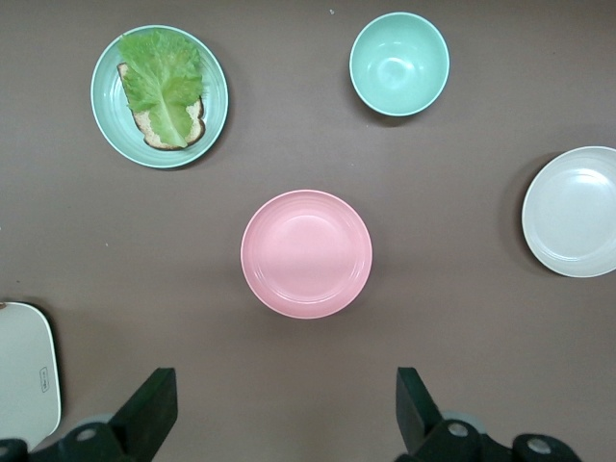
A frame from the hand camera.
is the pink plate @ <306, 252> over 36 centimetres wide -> no
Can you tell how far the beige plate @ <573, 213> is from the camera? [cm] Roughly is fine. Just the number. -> 56
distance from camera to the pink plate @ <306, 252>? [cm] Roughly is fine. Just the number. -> 58
